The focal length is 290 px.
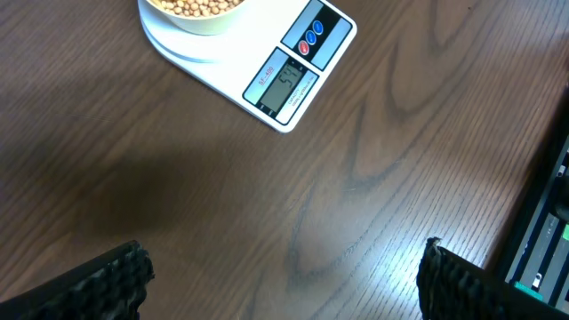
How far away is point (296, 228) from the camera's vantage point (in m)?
0.29

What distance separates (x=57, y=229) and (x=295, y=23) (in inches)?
12.72

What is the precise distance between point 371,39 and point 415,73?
2.54 inches

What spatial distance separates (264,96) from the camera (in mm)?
297

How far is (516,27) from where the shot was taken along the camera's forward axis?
1.142 ft

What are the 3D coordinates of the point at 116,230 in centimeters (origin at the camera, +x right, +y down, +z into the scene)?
(-17.0, 7.0, 28.7)

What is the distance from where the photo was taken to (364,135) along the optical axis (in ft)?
1.03

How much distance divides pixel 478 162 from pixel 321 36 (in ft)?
0.73

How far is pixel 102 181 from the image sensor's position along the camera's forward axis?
294mm

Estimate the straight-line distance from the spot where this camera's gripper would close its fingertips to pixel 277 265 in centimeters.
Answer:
20.6

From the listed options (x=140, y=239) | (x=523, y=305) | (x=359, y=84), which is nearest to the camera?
(x=523, y=305)

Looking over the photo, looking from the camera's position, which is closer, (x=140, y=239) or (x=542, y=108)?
(x=140, y=239)

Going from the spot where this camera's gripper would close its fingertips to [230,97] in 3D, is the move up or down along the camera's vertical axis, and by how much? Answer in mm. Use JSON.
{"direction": "up", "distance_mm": 98}

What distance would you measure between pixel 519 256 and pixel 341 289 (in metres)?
0.18

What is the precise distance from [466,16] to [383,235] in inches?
11.13

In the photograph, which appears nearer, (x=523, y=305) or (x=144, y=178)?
(x=523, y=305)

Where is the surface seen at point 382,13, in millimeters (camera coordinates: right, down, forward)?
(114, -175, 342)

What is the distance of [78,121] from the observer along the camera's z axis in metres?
0.30

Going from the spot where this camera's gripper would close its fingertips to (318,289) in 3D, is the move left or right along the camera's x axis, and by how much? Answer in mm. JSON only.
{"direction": "right", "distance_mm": 33}

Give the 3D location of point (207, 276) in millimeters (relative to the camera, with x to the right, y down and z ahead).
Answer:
(-78, 115, 283)

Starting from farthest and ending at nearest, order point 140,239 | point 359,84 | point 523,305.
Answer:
point 359,84 → point 140,239 → point 523,305

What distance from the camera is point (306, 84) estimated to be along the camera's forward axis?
12.02 inches

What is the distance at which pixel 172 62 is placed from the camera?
0.993ft

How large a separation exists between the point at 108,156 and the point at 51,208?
74 millimetres

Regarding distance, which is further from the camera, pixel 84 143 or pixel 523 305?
pixel 84 143

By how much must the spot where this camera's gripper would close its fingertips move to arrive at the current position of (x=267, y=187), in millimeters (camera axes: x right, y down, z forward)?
(-20, -6, 206)

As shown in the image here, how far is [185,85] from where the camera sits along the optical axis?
0.32 m
